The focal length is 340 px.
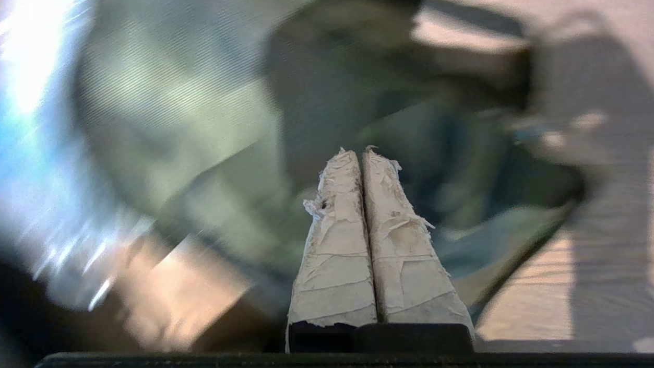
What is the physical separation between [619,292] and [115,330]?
811mm

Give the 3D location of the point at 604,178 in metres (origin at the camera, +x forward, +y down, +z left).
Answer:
(0.404, -0.006, -0.343)

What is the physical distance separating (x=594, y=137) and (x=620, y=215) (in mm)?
135

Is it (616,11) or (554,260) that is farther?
(554,260)

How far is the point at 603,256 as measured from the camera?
0.467m

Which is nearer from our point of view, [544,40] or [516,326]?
[544,40]

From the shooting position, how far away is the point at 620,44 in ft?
1.080

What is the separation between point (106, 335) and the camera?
561 mm

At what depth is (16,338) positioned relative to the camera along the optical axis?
47.2cm

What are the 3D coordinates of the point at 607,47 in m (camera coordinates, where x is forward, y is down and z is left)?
(0.331, -0.139, -0.284)

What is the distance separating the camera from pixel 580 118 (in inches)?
14.49

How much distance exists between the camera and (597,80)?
1.139ft

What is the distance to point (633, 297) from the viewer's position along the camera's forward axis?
50.1 centimetres

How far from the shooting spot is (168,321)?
55.3cm

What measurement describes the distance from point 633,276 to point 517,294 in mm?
167

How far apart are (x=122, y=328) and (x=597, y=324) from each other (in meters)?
0.780

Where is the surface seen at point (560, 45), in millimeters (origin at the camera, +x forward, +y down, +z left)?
(333, -141, -238)

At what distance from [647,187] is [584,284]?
171 millimetres

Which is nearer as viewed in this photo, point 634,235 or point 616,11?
point 616,11

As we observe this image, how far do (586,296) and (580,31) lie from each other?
1.315 feet

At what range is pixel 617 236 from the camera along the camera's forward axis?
450 mm
